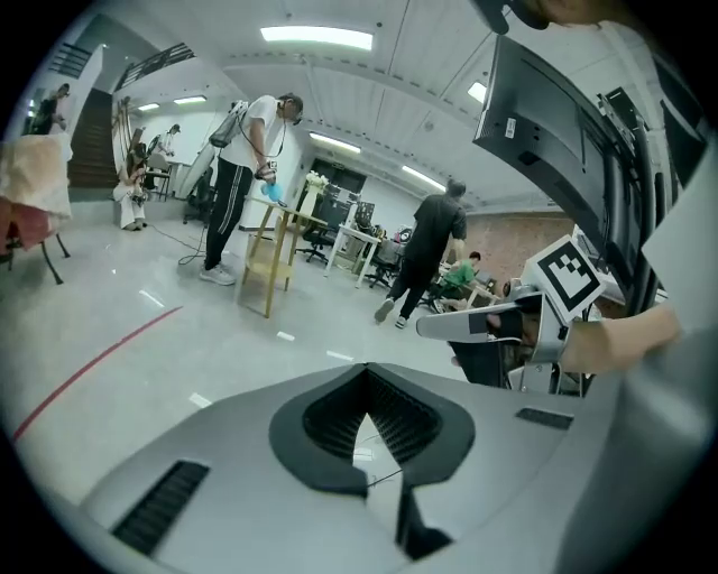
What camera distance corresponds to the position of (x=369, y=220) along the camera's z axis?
2171mm

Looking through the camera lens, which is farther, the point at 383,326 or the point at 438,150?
the point at 438,150

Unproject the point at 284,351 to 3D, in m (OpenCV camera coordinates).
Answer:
(-0.420, 0.376, 0.845)

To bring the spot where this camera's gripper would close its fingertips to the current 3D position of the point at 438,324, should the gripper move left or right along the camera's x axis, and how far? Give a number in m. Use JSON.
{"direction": "right", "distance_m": 0.065}

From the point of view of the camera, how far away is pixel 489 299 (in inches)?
104.68

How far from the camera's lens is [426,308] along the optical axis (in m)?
2.872

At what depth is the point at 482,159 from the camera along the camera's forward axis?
2283 millimetres

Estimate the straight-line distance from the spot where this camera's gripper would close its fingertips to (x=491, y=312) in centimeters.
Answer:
10.8

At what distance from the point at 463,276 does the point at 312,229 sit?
8.518 feet

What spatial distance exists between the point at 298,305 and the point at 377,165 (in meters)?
4.437

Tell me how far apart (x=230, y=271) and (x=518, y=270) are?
4053mm

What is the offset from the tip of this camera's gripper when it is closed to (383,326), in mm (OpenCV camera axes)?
(206, 374, 1502)

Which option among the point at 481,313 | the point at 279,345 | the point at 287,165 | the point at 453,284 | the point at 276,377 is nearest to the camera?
the point at 481,313

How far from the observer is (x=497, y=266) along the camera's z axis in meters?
2.794

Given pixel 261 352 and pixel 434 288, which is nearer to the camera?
pixel 261 352

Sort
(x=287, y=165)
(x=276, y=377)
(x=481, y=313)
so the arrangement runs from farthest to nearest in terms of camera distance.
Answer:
(x=287, y=165) → (x=276, y=377) → (x=481, y=313)

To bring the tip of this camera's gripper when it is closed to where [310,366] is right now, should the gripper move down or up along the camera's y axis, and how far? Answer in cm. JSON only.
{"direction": "down", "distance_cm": 39.0}

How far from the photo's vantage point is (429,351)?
1473 mm

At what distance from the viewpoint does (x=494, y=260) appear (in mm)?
2917

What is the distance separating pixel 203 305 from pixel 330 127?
439.9cm

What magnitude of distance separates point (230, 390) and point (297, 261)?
7.119 feet

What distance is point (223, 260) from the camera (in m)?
1.488

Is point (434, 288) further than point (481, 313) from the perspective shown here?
Yes

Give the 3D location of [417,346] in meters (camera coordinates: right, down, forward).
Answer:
(0.529, 0.599, 1.484)

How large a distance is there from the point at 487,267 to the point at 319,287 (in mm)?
3313

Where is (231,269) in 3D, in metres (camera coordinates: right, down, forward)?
(-1.242, -0.129, 1.395)

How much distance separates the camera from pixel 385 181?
4576 mm
